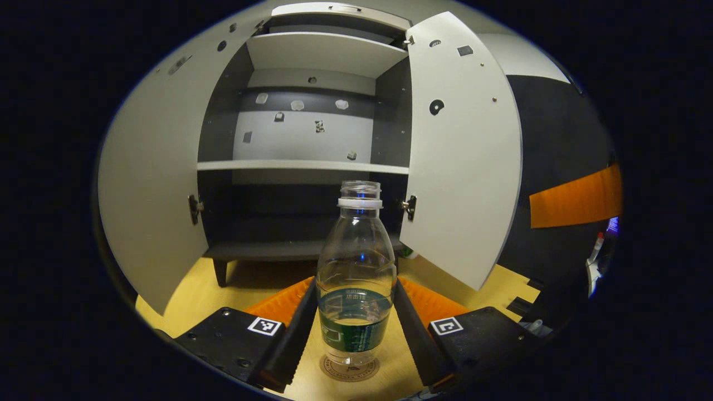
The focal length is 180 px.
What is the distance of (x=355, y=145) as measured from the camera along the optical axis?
607 mm

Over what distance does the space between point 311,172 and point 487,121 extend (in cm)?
49.7

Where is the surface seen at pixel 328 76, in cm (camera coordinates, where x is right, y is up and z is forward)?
(-10.2, 53.0, 48.7)

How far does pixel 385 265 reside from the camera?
0.369 ft

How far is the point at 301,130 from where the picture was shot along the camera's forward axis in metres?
0.526

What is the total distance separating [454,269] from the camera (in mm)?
258

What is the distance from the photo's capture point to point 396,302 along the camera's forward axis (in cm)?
12.4

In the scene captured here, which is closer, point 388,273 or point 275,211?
point 388,273

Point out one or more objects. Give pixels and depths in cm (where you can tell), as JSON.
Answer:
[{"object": "cabinet", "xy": [301, 166], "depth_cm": 29.0}, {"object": "coaster", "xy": [350, 370]}]

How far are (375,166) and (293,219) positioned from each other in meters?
0.317

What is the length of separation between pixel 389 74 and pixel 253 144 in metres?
0.536

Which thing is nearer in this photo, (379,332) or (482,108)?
(379,332)

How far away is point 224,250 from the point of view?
0.284 m

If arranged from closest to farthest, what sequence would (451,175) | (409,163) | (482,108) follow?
(482,108)
(451,175)
(409,163)

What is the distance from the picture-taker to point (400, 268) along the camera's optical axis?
50.3cm

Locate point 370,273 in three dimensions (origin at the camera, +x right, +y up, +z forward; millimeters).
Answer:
(9, -52, 107)

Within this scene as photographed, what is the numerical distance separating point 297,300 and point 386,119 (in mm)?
565

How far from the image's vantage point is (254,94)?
0.423 metres
